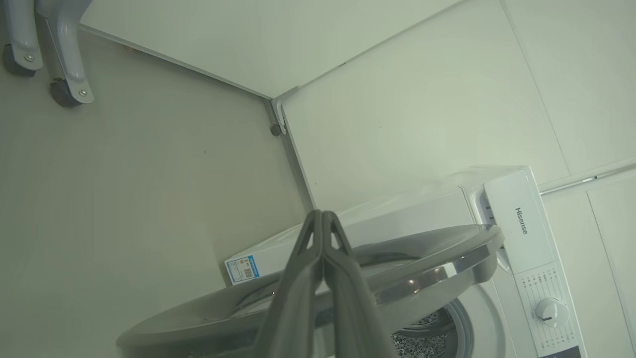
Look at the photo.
camera distance difference the point at (x=140, y=72) vs the point at (x=59, y=41):
9.2 inches
the point at (x=545, y=344) camera distance:
16.3 inches
estimated depth of the point at (x=523, y=276):
16.5 inches
the point at (x=59, y=191) range from camera:
17.2 inches
